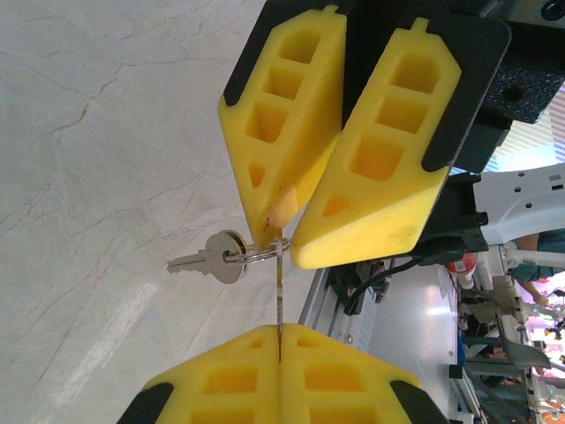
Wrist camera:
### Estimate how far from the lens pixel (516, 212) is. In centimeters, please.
32.5 cm.

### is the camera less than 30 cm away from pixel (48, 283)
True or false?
True.

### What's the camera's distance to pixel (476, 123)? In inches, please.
4.7 in.

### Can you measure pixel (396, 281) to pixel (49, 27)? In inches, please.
21.0 in.

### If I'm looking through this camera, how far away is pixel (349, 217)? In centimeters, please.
7.7 cm.

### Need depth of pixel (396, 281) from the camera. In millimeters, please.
559 mm.

